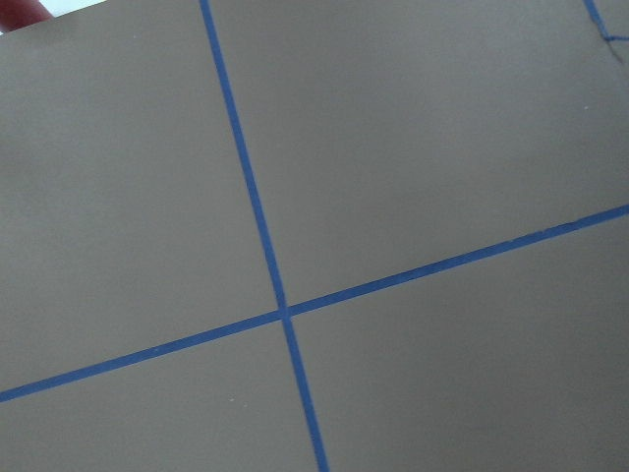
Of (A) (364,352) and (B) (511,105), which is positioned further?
(B) (511,105)

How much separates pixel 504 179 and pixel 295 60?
25.0cm

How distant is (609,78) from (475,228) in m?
0.22

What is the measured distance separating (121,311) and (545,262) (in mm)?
414

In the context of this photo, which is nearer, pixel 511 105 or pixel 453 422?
pixel 453 422

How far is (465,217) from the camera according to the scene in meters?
0.45

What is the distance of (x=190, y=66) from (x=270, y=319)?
10.97 inches

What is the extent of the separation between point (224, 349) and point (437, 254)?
225mm

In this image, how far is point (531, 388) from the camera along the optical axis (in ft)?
1.39

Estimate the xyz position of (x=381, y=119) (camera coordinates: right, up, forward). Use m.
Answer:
(0.069, 0.123, 0.473)

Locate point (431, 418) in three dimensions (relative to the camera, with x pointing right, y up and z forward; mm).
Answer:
(107, -165, 420)

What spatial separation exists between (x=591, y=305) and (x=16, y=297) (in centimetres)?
55.6

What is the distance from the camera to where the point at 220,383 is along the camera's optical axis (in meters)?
0.43

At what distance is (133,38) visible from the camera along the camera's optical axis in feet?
1.61

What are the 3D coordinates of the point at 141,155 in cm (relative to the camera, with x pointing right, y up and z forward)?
(-17.8, 8.5, 46.7)

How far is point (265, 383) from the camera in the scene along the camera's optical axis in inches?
16.81

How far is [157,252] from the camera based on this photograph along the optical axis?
0.45m

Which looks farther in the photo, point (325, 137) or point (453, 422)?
point (325, 137)

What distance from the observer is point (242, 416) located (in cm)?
42.1

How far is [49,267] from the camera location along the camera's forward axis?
44.8 centimetres

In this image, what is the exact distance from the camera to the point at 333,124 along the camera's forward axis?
18.60 inches
